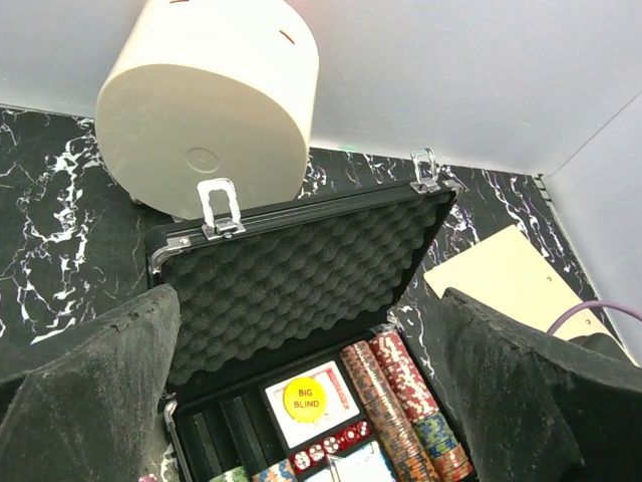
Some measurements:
- the yellow button near (305, 399) offset left or right: Left 0.7 centimeters
- estimated depth of the yellow button near (305, 399): 47.2 centimeters
